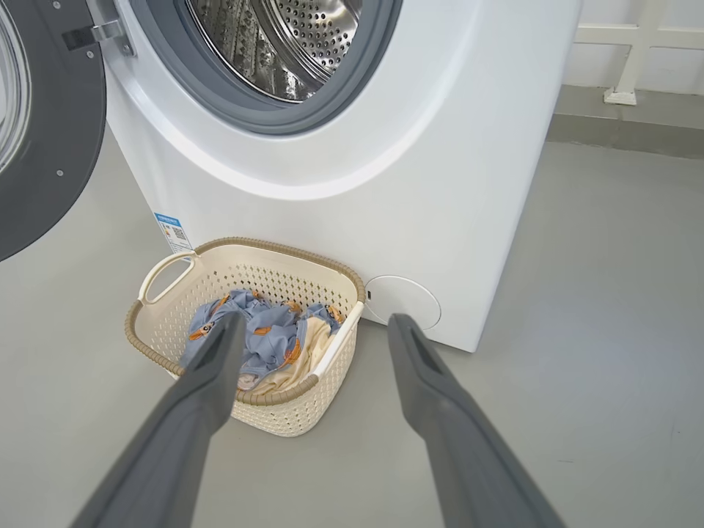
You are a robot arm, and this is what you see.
### Is the door at (x=57, y=184) located more distant from the camera compared to point (x=530, y=387)?
nope

### Say the depth of the washer at (x=350, y=169). Use metres. Use a full sentence.
The washer at (x=350, y=169) sits 0.400m from the camera.

### Give me the range from the camera to point (x=202, y=192). Use metres. Use a full sentence.
The depth of point (x=202, y=192) is 0.516m.

